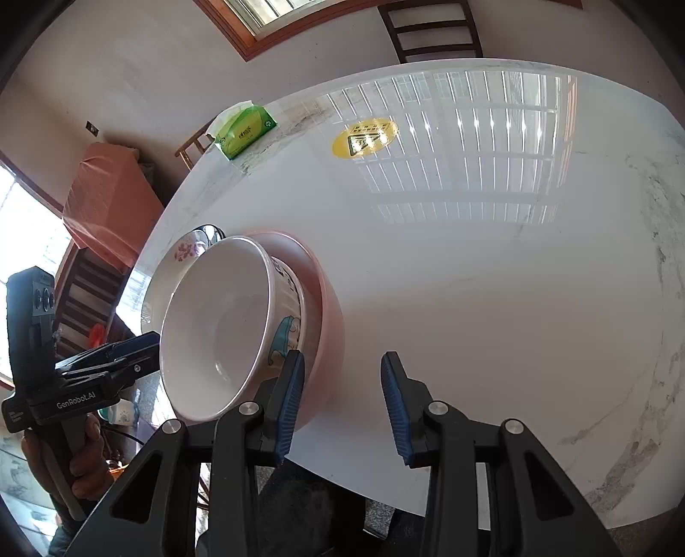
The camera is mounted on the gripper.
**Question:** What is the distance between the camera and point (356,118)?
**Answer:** 35.2 cm

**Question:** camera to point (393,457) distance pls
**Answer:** 15.1 cm

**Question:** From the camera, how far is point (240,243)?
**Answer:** 15.4 cm

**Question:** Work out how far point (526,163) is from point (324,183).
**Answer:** 23.5 cm

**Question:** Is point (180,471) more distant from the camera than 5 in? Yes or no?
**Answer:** no

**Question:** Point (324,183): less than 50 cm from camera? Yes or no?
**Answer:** yes

